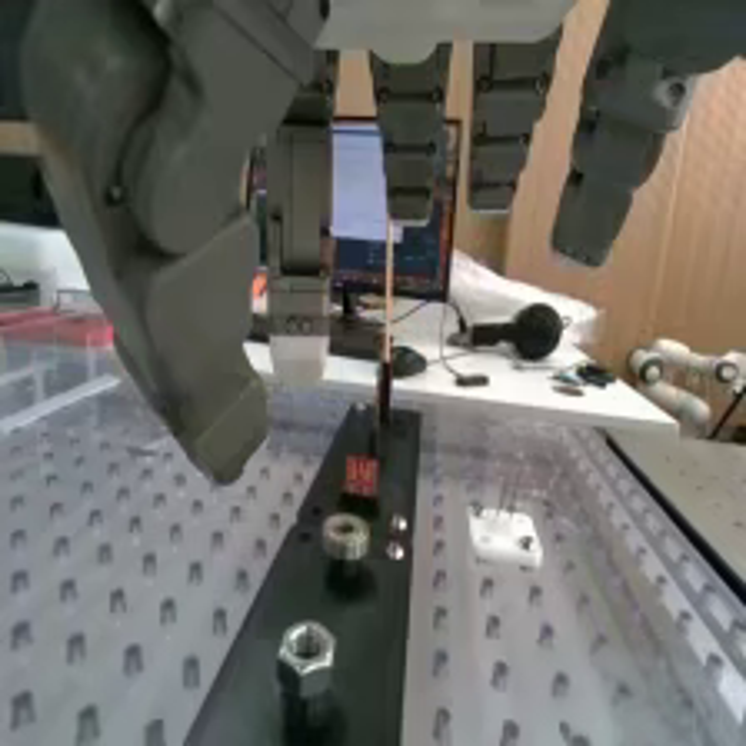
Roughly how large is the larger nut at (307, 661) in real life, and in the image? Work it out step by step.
Actual size ≈ 1.8 cm
Opposite edges: (278, 661), (331, 661)
Size in the image = 331 - 278 = 53 px
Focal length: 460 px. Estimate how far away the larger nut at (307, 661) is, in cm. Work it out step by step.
Distance from the camera = focal length · actual size / size in the image = 460 · 1.8 / 53 = 15.6 cm
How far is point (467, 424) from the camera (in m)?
0.439
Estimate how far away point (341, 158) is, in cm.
112.8
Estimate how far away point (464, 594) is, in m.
0.228
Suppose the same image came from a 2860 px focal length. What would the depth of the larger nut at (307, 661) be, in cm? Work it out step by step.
Distance from the camera = focal length · actual size / size in the image = 2860 · 1.8 / 53 = 97.1 cm
